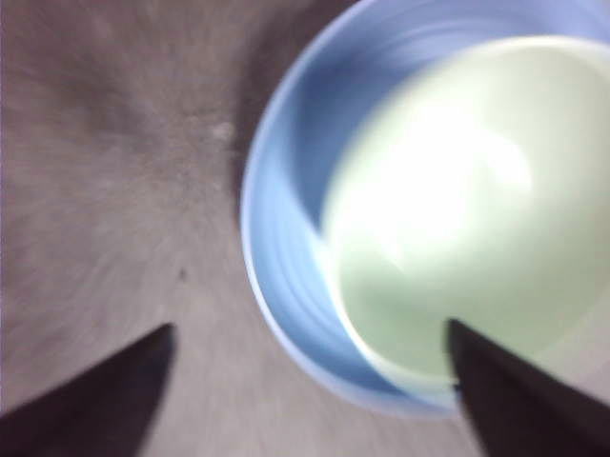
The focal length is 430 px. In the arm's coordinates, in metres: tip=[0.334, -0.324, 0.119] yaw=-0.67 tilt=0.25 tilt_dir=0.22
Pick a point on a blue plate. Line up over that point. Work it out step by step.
Blue plate: at (382, 40)
Going straight down, the gripper lands at: (285, 262)
Gap right in the image ~ 0.044 m
Gap up in the image ~ 0.100 m
Image right, in the arm's axes = (cos(yaw), sin(yaw)) = (cos(-0.67), sin(-0.67)) = (0.784, -0.621)
Image up, in the arm's axes = (-sin(yaw), cos(yaw)) = (0.621, 0.784)
Move = gap right * image right + gap up * image up = 0.044 * (0.784, -0.621) + 0.100 * (0.621, 0.784) = (0.097, 0.051) m
Goal = tip + move = (0.334, -0.324) + (0.097, 0.051) = (0.431, -0.273) m
Length of the move = sqrt(0.097**2 + 0.051**2) = 0.110 m
Lined up already (within 0.02 m)? 0.110 >= 0.02, so no
